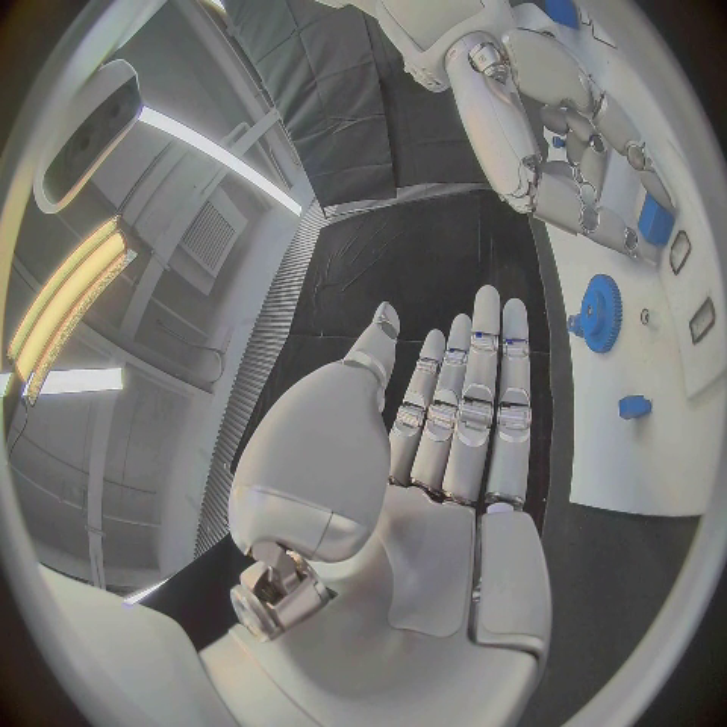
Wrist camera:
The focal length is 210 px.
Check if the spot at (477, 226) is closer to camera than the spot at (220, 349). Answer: yes
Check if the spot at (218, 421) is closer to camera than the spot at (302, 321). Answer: no
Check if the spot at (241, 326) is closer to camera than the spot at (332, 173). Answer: no
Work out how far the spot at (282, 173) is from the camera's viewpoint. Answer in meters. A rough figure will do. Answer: roughly 1.8 metres
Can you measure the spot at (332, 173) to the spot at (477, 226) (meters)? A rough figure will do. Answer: roughly 0.9 metres
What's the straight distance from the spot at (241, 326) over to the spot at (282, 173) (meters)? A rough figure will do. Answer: roughly 1.5 metres
